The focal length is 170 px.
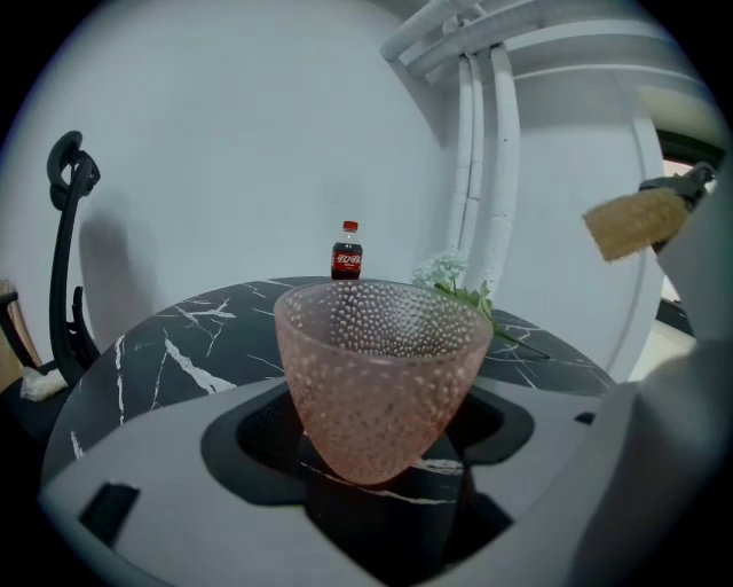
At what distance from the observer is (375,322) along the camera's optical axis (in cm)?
10.9

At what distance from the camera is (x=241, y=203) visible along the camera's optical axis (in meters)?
0.502

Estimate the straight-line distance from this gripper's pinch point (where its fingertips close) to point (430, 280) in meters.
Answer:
0.149

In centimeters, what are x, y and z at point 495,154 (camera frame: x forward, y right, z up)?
(45.7, 47.5, 51.6)

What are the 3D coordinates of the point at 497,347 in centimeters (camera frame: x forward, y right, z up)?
(22.8, 20.3, -8.9)

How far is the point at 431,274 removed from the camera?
0.217 m

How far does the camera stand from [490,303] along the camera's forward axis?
229 mm

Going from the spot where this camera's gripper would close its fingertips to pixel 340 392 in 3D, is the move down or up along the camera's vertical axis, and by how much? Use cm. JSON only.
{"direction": "up", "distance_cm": 2.1}

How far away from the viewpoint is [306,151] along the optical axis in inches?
21.69

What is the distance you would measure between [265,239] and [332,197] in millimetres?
321

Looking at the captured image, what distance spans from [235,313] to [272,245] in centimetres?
46.2

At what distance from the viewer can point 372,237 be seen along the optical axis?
0.809m

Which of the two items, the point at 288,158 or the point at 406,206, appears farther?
the point at 406,206

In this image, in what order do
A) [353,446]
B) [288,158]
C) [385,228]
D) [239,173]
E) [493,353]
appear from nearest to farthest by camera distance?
1. [353,446]
2. [493,353]
3. [239,173]
4. [288,158]
5. [385,228]

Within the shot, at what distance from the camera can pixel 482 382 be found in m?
0.075

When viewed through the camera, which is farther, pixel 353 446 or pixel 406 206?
pixel 406 206

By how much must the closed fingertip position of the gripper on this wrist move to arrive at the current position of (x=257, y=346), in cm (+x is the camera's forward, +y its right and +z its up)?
(6.0, -13.4, -0.9)

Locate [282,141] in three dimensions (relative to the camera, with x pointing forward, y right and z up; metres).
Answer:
(0.493, -0.328, 0.570)

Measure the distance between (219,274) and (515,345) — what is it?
88.4 centimetres

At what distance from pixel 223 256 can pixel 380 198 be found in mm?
715

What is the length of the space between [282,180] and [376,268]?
574 mm

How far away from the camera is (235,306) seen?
25.3cm

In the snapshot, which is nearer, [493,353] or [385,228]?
[493,353]

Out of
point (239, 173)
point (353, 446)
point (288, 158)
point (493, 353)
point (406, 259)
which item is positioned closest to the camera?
point (353, 446)

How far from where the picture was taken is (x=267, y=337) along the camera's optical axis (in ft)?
0.625

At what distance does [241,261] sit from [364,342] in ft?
2.224

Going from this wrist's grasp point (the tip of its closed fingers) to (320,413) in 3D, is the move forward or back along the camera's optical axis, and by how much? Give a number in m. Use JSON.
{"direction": "back", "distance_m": 0.051}
